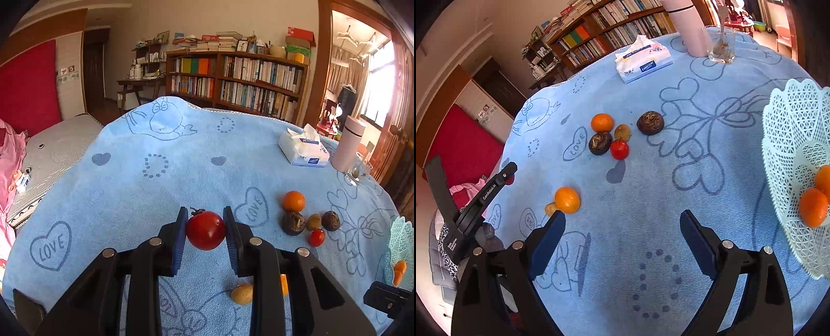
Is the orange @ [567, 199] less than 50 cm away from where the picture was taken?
Yes.

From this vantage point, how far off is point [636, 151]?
22.4 cm.

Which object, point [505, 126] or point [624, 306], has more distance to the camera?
Point [505, 126].

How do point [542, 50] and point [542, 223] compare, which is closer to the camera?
Point [542, 223].

